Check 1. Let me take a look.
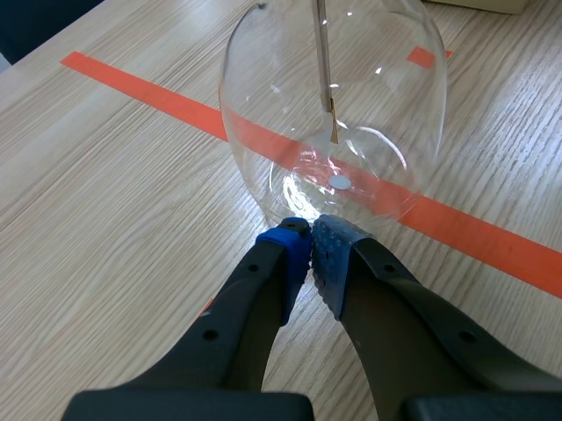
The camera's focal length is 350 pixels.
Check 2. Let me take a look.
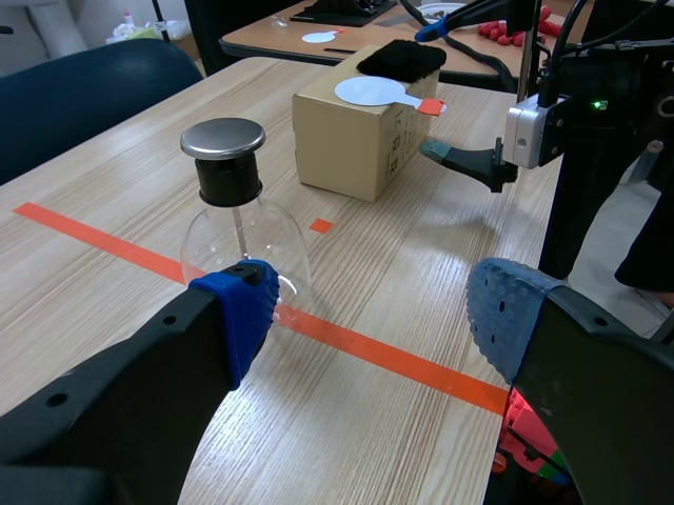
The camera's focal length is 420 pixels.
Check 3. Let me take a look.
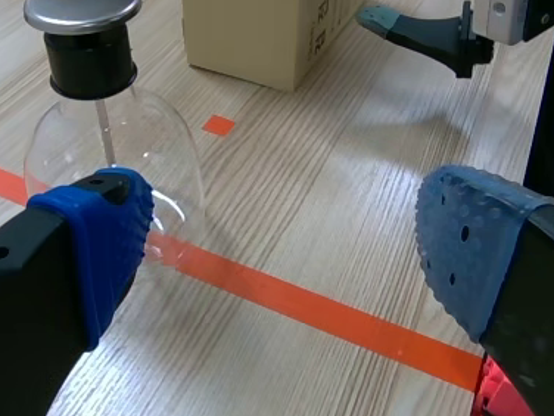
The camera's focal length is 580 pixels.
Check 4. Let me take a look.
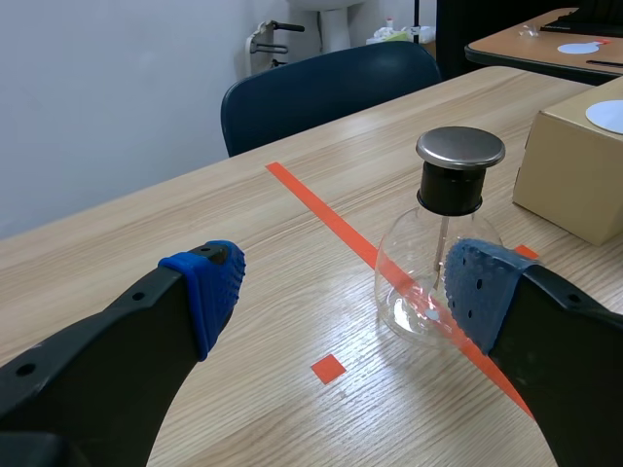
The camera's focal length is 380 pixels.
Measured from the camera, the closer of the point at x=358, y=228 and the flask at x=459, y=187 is the flask at x=459, y=187.
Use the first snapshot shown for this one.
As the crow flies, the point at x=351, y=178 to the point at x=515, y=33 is 15 centimeters.
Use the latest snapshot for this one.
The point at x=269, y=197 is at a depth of 48 centimeters.
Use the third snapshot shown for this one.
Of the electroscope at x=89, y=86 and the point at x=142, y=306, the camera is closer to the electroscope at x=89, y=86.
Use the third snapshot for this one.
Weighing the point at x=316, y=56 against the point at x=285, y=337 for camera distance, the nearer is the point at x=285, y=337.
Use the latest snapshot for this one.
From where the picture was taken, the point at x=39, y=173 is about 109 centimeters away.
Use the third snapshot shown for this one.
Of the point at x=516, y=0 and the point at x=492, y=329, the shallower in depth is the point at x=492, y=329.
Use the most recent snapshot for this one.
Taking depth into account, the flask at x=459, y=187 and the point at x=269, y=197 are 30 centimeters apart.
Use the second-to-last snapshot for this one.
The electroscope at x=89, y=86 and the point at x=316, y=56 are 26 centimeters apart.
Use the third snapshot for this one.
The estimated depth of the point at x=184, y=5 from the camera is 43 centimeters.
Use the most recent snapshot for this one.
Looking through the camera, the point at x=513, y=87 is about 65 centimeters away.
